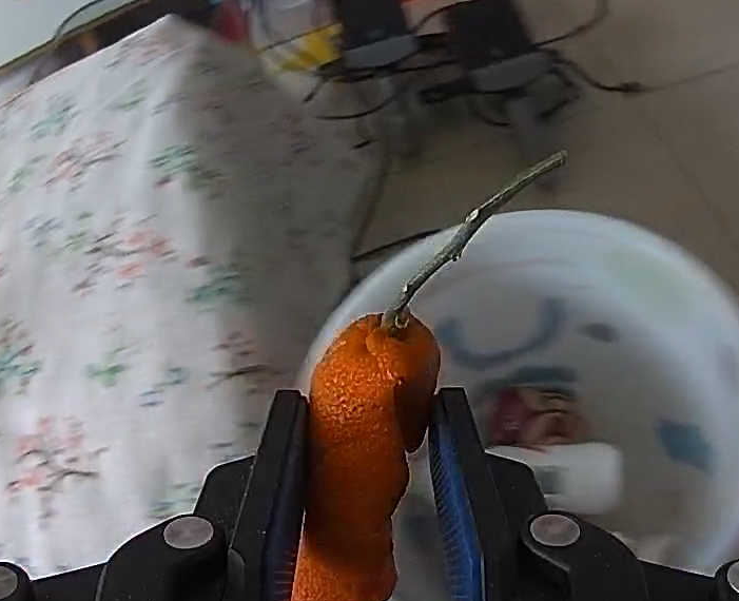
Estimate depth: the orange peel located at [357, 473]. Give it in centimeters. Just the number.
10.7
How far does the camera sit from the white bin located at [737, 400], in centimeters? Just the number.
22.0
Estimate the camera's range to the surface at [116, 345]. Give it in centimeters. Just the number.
28.8
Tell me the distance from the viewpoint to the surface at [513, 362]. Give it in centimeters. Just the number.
37.1
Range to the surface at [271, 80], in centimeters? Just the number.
49.8
